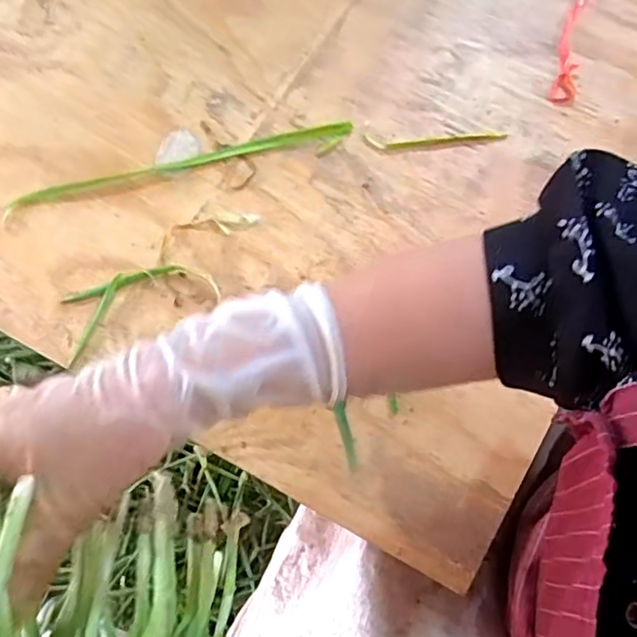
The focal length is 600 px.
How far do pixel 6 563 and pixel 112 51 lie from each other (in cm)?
47.8

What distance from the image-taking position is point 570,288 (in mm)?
249

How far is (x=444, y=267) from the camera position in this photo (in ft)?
0.90

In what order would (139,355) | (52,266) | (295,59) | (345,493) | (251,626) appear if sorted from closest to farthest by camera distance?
1. (139,355)
2. (345,493)
3. (251,626)
4. (52,266)
5. (295,59)

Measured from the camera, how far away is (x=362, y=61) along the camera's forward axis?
542 mm

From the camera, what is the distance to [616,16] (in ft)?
1.78

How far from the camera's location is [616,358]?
9.56 inches

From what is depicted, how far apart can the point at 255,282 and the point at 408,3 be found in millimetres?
301

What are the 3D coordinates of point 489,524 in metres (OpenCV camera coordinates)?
(0.115, 0.137, 0.370)

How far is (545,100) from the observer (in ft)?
1.67

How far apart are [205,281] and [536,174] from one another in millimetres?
273

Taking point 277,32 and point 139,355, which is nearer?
point 139,355

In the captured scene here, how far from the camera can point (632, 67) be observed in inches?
20.41

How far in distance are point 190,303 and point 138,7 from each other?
28.3 centimetres

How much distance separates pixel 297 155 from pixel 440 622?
37.0cm

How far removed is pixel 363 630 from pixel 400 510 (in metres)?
0.08

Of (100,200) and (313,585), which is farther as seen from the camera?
(100,200)

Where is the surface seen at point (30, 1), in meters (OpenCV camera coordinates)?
(-0.240, -0.264, 0.590)

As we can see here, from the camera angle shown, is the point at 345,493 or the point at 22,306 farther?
the point at 22,306

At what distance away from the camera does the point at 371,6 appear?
1.877 feet

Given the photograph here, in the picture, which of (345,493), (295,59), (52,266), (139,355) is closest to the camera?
(139,355)

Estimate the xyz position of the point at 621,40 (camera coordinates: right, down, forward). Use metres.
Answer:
(0.269, -0.239, 0.532)

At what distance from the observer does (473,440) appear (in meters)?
0.40
